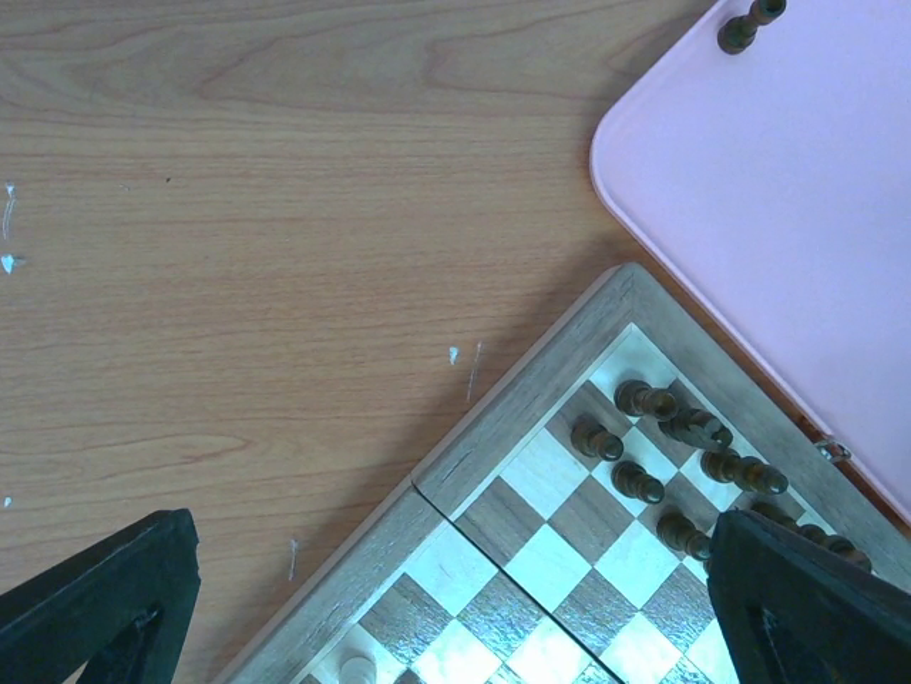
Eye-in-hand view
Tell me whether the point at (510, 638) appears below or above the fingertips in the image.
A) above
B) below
B

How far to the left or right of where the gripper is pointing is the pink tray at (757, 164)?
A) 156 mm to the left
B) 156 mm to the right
B

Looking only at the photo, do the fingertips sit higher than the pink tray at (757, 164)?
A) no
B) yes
A

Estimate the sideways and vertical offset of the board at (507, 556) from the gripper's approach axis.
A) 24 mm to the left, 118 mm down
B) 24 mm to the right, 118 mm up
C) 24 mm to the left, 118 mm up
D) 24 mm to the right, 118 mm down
D

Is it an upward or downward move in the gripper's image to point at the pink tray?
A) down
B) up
B

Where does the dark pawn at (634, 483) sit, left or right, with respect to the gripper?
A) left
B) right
B

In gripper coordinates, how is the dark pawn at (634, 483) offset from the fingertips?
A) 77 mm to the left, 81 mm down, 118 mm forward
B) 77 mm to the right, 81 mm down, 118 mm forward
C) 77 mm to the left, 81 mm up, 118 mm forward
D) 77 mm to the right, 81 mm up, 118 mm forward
B

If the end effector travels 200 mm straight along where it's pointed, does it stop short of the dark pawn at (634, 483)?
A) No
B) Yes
A

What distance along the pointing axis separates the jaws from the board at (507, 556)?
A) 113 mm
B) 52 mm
A

